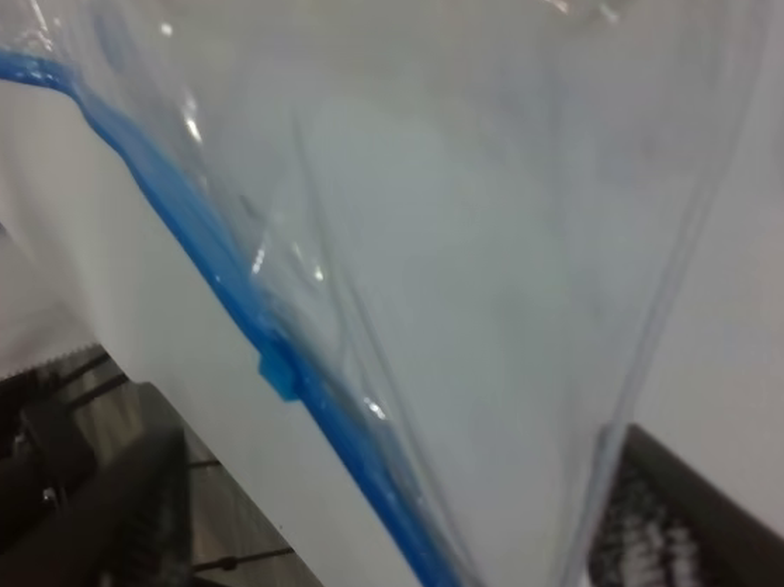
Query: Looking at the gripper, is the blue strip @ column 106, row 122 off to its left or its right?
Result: left
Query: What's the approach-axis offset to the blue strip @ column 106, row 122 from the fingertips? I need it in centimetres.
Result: 30.7
